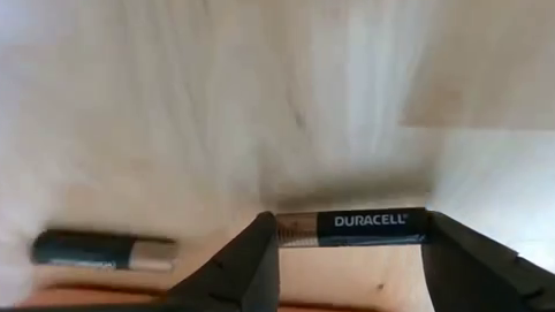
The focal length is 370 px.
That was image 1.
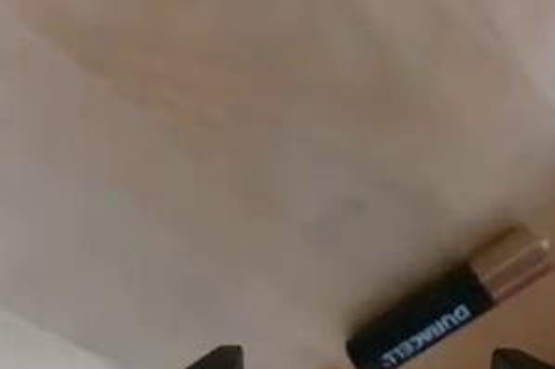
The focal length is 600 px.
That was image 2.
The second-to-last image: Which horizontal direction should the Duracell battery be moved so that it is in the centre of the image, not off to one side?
Right
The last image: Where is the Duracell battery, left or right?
Right
